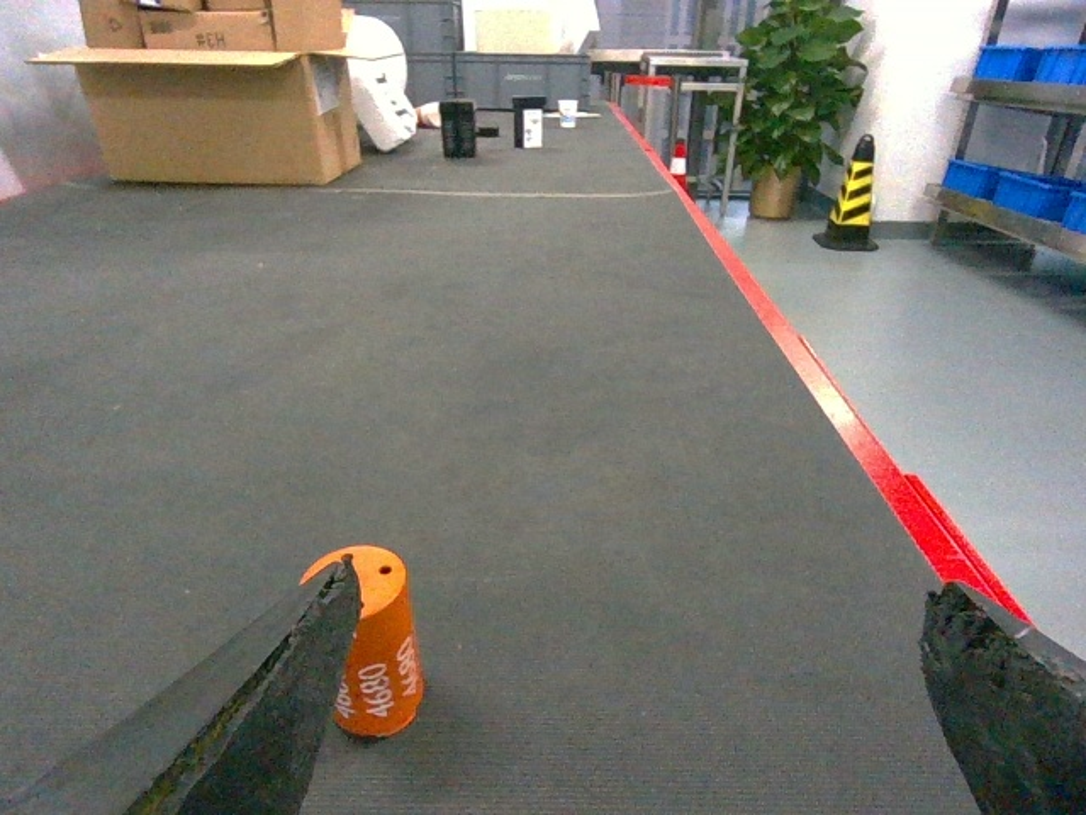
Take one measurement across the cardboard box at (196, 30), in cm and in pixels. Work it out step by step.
Physical span ≈ 25.7 cm
Edges: (143, 30), (272, 30)
Span in the image = 272 - 143 = 129 px
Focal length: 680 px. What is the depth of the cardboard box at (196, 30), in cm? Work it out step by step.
Depth = focal length · physical span / span in the image = 680 · 25.7 / 129 = 135.5 cm
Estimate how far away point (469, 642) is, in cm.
36.1
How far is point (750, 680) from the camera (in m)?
0.343
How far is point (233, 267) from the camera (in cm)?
93.3
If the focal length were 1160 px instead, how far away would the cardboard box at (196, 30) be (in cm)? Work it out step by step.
Depth = focal length · physical span / span in the image = 1160 · 25.7 / 129 = 231.1 cm
